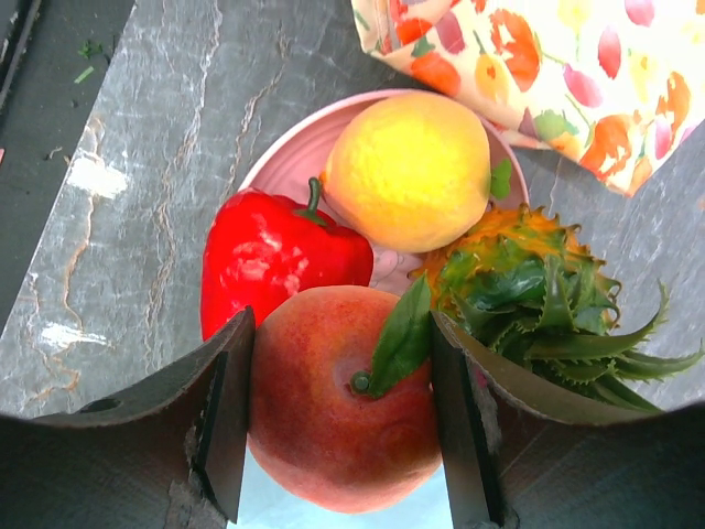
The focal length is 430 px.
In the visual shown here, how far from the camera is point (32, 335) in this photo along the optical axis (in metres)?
0.228

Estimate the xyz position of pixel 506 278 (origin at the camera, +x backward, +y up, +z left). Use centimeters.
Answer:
(-18.6, -0.6, -6.7)

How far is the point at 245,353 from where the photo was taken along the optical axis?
125 millimetres

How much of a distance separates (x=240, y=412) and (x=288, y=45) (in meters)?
0.179

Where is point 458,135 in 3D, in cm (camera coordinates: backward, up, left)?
(-18.6, 5.6, -4.7)

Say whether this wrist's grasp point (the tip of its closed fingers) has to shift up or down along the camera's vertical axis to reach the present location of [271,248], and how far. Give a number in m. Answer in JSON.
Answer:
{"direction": "up", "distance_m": 0.028}

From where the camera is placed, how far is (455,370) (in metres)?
0.110

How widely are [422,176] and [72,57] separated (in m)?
0.173

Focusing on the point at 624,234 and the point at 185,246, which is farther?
the point at 624,234

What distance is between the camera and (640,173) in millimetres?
282

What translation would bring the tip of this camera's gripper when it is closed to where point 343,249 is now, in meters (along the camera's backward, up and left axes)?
(-0.037, 0.028, 0.001)

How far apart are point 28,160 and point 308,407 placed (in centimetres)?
19.5

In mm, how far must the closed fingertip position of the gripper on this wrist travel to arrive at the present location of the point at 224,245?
67

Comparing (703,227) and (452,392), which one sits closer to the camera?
(452,392)

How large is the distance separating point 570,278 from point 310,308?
12.3cm

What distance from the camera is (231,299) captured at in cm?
18.0

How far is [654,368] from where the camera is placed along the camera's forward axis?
171mm

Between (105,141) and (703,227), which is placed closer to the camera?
(105,141)

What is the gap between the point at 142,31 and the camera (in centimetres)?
19.3

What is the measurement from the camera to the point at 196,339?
0.260 metres

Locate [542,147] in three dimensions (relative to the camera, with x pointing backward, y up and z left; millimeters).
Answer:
(-269, 74, -121)

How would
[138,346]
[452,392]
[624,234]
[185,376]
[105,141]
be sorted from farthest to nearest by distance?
[624,234] → [138,346] → [105,141] → [452,392] → [185,376]

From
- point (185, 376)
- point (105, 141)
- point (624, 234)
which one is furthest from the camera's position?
point (624, 234)

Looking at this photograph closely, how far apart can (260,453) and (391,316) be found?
0.182ft

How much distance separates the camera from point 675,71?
0.865 feet

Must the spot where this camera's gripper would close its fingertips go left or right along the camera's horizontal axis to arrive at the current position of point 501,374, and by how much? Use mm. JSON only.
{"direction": "right", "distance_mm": 35}
